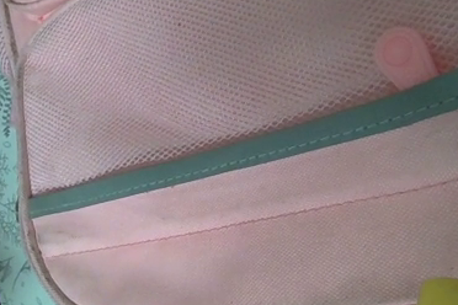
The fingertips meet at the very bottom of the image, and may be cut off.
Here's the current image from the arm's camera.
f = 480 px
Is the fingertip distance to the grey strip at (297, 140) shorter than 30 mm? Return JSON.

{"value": false}

